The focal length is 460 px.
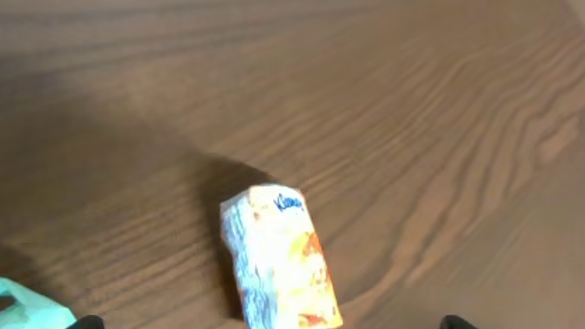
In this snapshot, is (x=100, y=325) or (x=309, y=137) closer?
(x=100, y=325)

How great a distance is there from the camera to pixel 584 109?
0.532 m

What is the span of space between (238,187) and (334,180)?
7.0cm

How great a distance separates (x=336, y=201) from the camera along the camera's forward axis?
29.2cm

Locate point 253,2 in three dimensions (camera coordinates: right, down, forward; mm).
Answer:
(-28, -113, 322)

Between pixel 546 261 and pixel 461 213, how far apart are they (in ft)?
0.319

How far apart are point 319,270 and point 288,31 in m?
0.179

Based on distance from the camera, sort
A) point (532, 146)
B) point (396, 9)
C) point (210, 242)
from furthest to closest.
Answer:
point (532, 146), point (396, 9), point (210, 242)

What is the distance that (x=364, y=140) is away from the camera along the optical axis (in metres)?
0.327

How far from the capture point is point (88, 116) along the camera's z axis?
0.750 ft

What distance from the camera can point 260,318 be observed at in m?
0.206

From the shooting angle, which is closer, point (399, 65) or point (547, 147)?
point (399, 65)

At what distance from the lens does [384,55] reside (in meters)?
0.376

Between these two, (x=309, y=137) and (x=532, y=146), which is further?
(x=532, y=146)

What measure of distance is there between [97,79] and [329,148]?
5.82 inches

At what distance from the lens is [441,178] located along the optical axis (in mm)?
354

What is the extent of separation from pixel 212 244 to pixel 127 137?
0.071m

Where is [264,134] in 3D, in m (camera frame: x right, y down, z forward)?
(-0.018, -0.018, 0.283)

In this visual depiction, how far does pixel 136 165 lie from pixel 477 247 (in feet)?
0.831

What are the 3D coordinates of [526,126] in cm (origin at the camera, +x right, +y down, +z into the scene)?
(22.3, -3.6, 45.1)

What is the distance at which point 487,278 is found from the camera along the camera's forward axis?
1.112 feet

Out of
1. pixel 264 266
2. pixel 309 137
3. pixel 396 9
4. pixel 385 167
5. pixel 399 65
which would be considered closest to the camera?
pixel 264 266

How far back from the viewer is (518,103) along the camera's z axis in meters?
0.459
